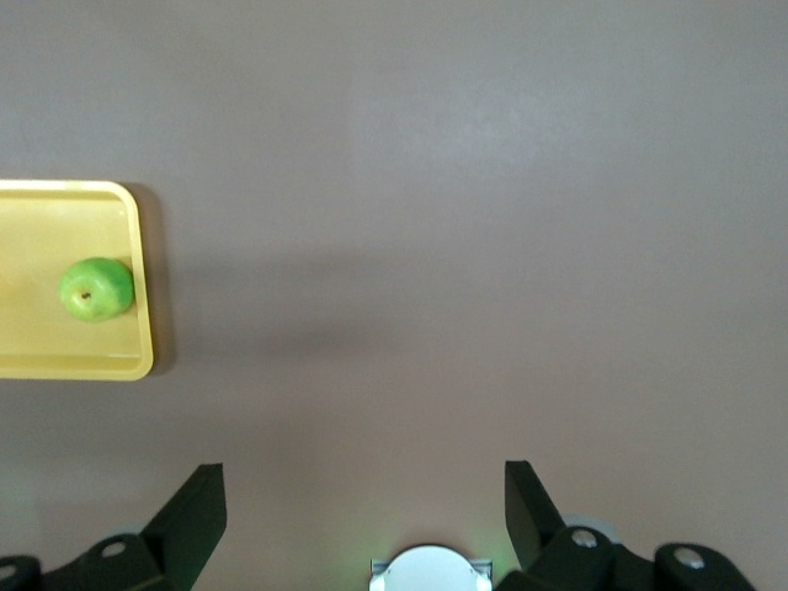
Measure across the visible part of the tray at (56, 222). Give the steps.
Real size ≈ 26.4 cm
Edges: (76, 181), (76, 378)
Apparent size = 378 - 181 = 197 px
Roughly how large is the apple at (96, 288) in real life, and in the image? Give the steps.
Real size ≈ 8.0 cm
Edges: (96, 257), (96, 321)
Apparent size = 321 - 257 = 64 px
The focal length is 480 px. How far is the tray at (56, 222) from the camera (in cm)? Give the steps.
Depth = focal length * real size / apparent size = 480 * 26.4 / 197 = 64.3 cm
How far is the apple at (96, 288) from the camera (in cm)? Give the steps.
Depth = focal length * real size / apparent size = 480 * 8.0 / 64 = 60.0 cm
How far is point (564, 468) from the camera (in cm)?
68.6
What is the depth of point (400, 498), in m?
0.706
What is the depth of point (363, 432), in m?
0.682
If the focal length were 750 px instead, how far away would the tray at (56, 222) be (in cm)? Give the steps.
Depth = focal length * real size / apparent size = 750 * 26.4 / 197 = 100.5 cm
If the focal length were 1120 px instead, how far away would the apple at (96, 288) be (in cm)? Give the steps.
Depth = focal length * real size / apparent size = 1120 * 8.0 / 64 = 140.0 cm
